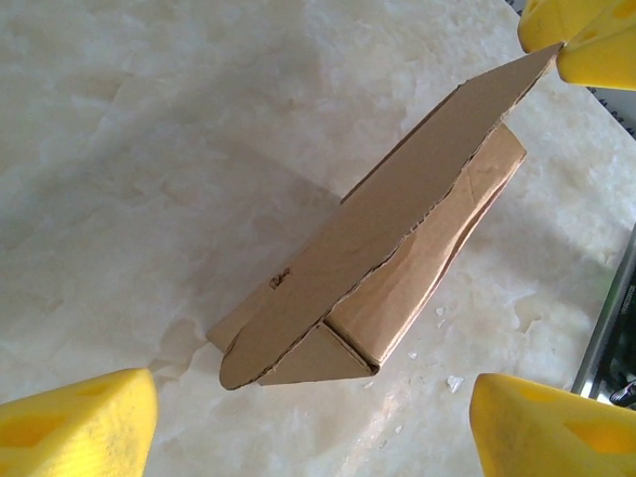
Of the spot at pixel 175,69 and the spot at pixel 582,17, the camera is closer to the spot at pixel 582,17.
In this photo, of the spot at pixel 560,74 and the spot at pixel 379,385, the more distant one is the spot at pixel 379,385.
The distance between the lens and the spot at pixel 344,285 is 0.13 metres.
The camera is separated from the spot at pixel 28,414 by 0.07 metres.
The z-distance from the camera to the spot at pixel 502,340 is 0.37 metres.
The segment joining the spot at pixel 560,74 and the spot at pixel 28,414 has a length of 0.22 metres.
